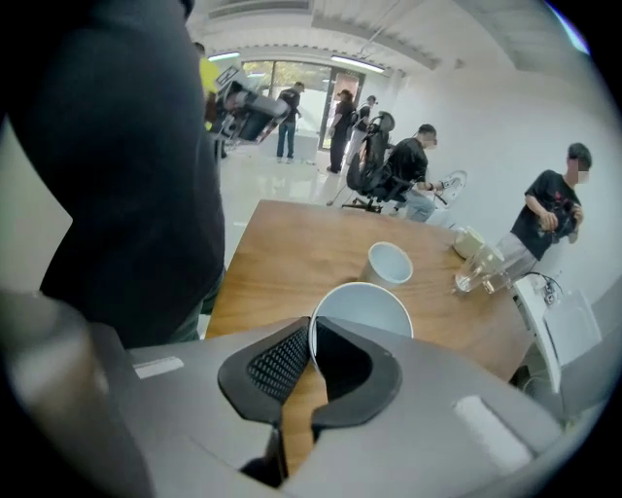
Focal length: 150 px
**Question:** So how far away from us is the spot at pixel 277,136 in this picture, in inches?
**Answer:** approx. 116.3 inches

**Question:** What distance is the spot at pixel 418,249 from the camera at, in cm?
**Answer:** approx. 38.4 centimeters

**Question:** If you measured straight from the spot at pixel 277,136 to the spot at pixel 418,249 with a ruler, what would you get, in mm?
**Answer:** approx. 3778 millimeters

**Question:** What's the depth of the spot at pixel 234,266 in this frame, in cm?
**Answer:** approx. 25.7 centimeters

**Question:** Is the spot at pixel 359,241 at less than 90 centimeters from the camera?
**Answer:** yes

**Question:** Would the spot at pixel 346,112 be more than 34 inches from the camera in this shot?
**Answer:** yes

